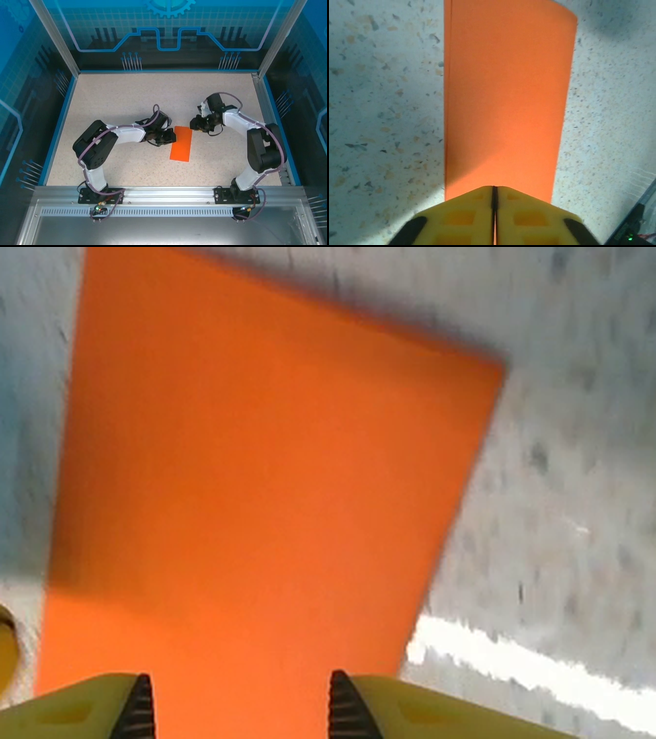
jaw tips to the paper at pixel x=249, y=539 forward along the tool axis: 7 cm
